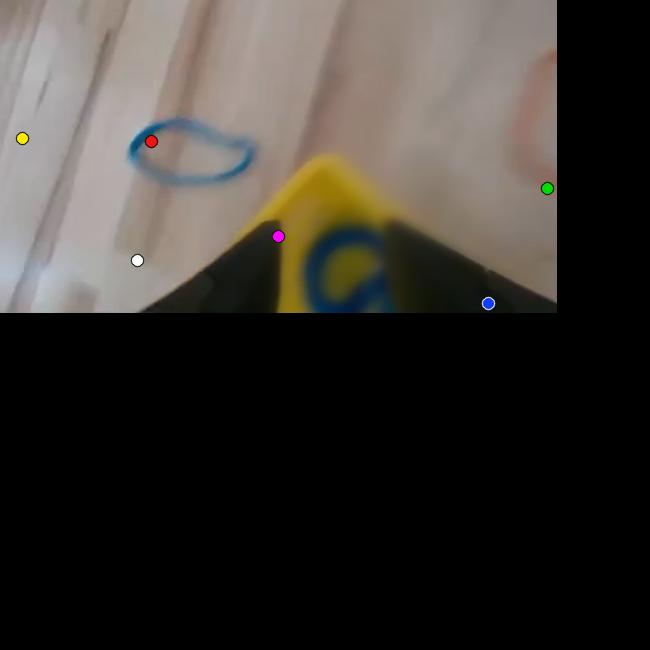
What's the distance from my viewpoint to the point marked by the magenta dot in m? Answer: Approx. 0.096 m.
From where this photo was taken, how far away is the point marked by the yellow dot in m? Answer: Approx. 0.277 m.
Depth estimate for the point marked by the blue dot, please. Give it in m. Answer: Approx. 0.060 m.
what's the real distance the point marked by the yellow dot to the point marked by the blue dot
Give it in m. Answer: Approx. 0.300 m.
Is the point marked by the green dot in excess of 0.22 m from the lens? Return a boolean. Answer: False
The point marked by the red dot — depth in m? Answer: Approx. 0.239 m.
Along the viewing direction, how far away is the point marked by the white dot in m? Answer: Approx. 0.233 m.
